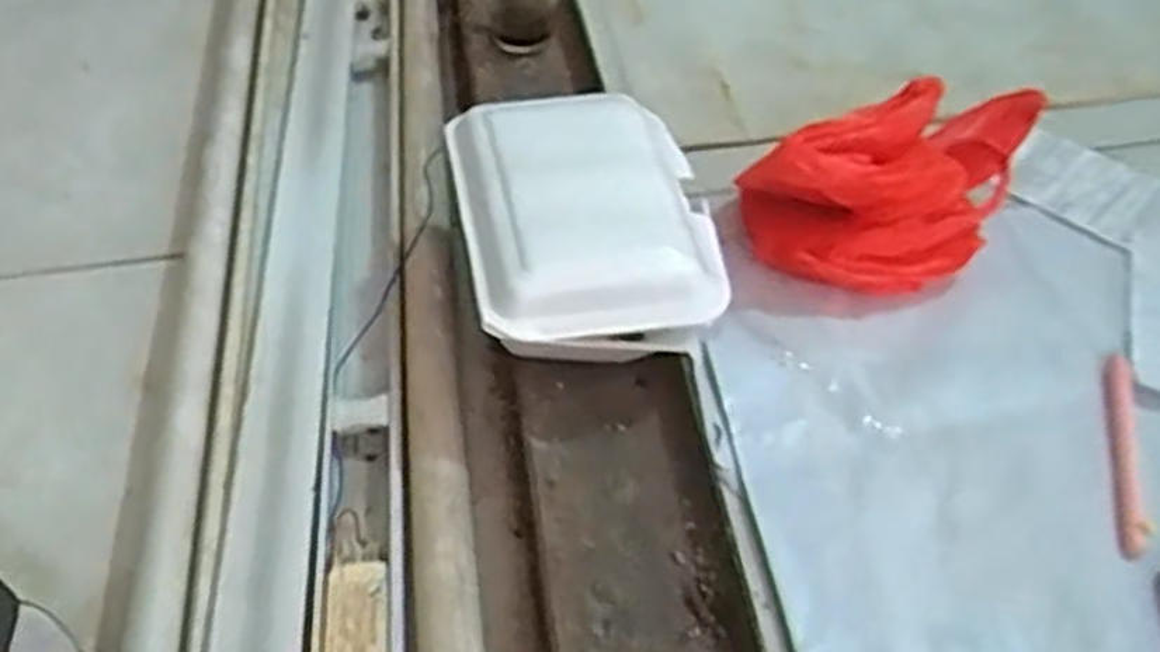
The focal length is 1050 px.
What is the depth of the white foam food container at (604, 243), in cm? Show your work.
Opposite edges: (462, 227), (715, 227)
True span ≈ 14.4 cm
Span in the image = 715 − 462 = 253 px
Distance from the camera = focal length × true span ÷ span in the image = 1050 × 14.4 ÷ 253 = 59.8 cm
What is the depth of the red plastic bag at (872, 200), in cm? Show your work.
Opposite edges: (744, 230), (1047, 101)
True span ≈ 21.3 cm
Span in the image = √((1047 − 744)² + (230 − 101)²) = 329 px
Distance from the camera = focal length × true span ÷ span in the image = 1050 × 21.3 ÷ 329 = 68.0 cm
